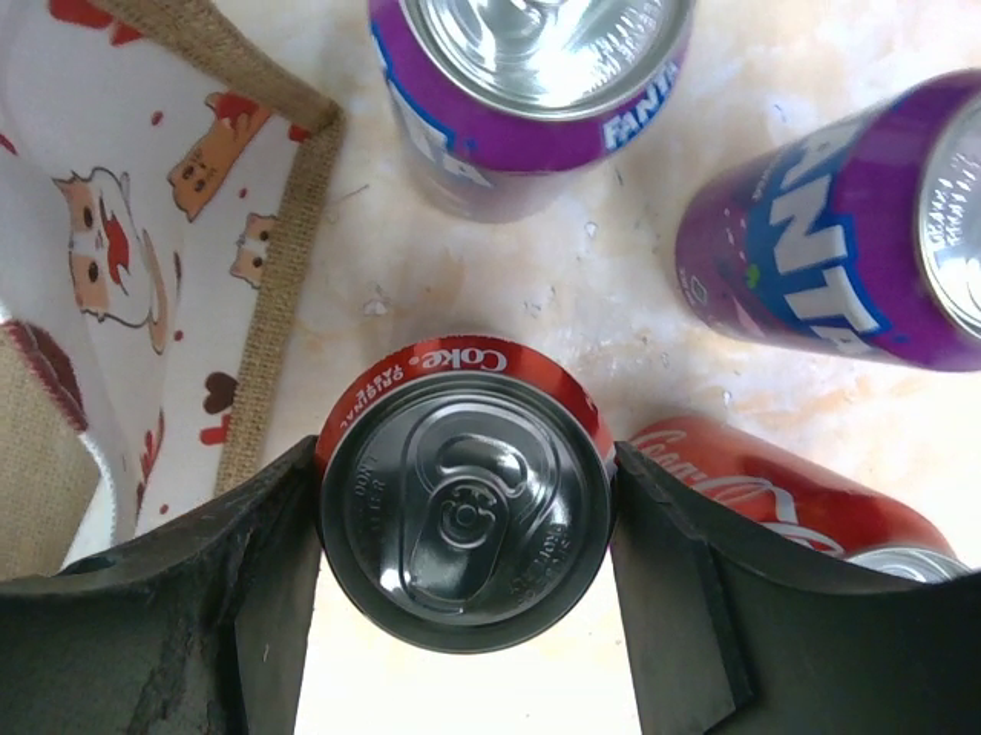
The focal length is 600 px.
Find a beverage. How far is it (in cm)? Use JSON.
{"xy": [515, 92], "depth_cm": 10.6}
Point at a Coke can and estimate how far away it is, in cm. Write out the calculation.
Pixel: (465, 452)
Endpoints: (464, 336), (464, 651)
Span in the image = 651 − 336 = 315 px
True span ≈ 6.1 cm
Depth = focal length × true span ÷ span in the image = 600 × 6.1 ÷ 315 = 11.6 cm
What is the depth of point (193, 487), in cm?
21.3
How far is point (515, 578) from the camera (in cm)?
11.5
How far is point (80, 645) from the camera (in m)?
0.05
